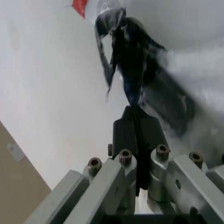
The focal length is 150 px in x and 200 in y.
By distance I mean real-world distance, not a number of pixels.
The segment joining point (51, 167) and point (77, 90) has a length of 40.5 cm.
The segment joining point (25, 142) and point (213, 127) has a length of 74.5 cm.
The segment joining point (197, 11) and point (35, 199) has a length of 223.3 cm.
Measured from the camera, the closer of point (179, 22) and point (51, 167) is point (179, 22).
